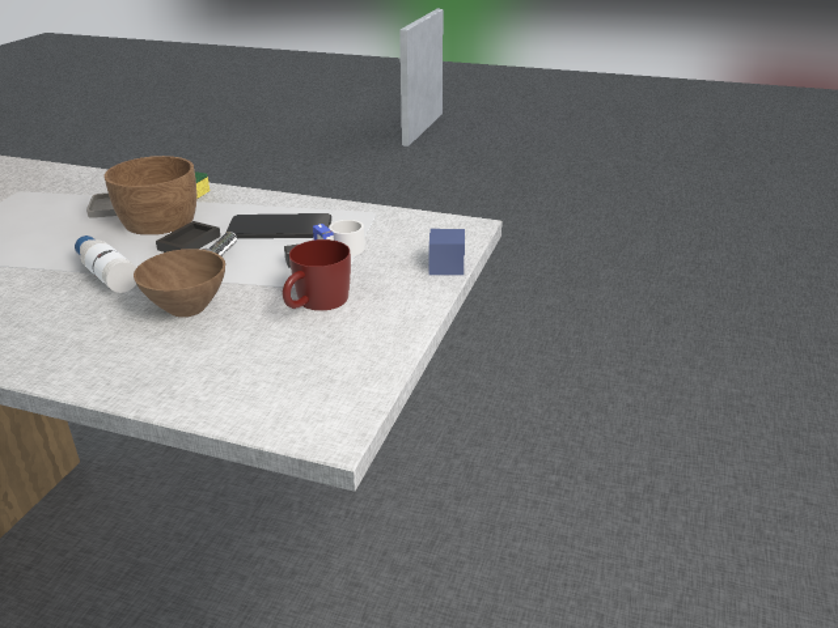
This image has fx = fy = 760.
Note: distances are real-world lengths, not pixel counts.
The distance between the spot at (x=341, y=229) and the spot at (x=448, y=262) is 0.18 m.
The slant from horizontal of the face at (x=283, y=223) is 0 deg.
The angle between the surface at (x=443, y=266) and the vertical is 0 deg.
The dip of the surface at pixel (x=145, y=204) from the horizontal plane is 86 deg.
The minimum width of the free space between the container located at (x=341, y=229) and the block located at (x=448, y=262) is 0.10 m.
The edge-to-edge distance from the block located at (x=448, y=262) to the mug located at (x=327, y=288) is 0.11 m.
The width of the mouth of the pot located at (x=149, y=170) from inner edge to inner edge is 0.12 m.
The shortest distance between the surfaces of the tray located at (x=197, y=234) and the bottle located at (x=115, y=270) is 0.06 m.
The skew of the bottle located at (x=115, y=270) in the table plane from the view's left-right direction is 48 deg.
